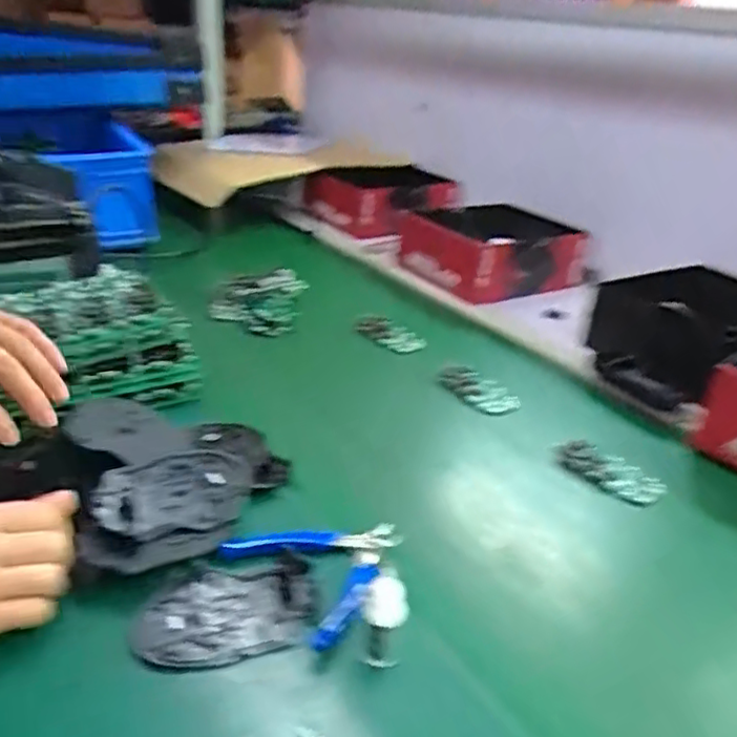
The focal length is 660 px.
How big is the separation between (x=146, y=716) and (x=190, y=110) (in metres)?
1.325

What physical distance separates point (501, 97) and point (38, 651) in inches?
52.36

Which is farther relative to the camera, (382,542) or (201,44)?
(201,44)

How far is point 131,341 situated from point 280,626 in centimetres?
33.8

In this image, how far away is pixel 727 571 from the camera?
0.519m

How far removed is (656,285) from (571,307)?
167 mm

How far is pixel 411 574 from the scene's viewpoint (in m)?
0.474

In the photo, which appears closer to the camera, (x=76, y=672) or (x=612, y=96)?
(x=76, y=672)

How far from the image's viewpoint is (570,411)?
710 mm

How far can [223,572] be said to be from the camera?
0.468 metres

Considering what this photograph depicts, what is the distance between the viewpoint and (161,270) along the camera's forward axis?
1.015 metres

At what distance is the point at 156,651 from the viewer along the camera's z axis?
1.341 feet

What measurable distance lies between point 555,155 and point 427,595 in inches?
48.94

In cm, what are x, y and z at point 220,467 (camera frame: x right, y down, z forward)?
(-12.0, 8.1, 54.0)

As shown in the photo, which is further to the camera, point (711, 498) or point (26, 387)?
point (711, 498)

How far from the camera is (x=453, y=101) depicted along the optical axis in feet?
4.560

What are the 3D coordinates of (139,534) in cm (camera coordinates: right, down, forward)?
(-16.1, 11.7, 46.6)

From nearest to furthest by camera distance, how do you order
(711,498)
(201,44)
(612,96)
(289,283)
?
1. (711,498)
2. (289,283)
3. (201,44)
4. (612,96)

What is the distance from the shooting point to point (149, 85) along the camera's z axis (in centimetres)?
114.3

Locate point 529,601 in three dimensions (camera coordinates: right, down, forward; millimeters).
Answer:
(115, 166, 475)

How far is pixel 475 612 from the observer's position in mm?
453

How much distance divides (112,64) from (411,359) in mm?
772

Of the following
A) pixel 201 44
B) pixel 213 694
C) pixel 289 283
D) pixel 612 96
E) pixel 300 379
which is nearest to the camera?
pixel 213 694
